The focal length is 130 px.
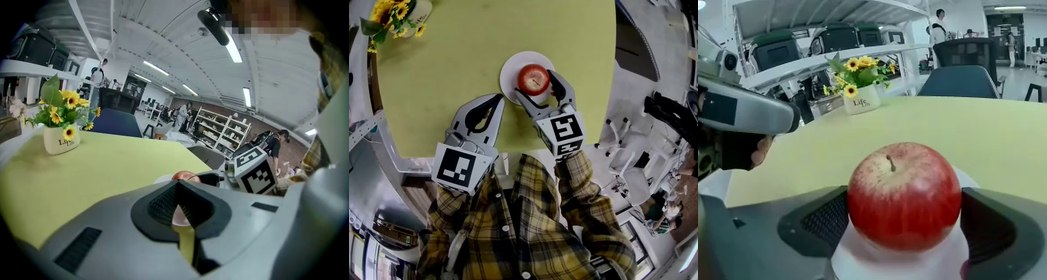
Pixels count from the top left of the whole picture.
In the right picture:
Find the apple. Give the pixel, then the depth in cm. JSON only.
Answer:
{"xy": [904, 196], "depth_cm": 6.1}

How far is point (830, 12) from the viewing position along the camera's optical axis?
0.88 metres

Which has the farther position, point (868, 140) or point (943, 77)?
point (943, 77)

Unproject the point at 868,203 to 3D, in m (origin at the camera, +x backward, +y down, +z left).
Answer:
(-0.067, 0.032, 0.003)

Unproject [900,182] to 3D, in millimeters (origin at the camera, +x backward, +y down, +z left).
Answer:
(-65, 21, -13)

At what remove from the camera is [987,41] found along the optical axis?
49.6 centimetres

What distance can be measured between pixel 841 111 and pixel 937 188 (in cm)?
51.4

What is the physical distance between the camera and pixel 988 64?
61.0 centimetres

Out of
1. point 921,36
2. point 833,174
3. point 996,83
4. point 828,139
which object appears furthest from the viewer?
point 921,36

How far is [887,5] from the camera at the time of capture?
88.1 centimetres

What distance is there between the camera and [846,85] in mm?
338

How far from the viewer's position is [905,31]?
62.63 inches

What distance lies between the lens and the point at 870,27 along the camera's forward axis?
940 mm

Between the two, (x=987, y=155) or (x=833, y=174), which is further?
(x=833, y=174)

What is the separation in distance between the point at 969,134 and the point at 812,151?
33.7cm

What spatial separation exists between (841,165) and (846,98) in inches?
10.08

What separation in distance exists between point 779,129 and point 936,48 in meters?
1.15

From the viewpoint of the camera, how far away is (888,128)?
29.9 centimetres
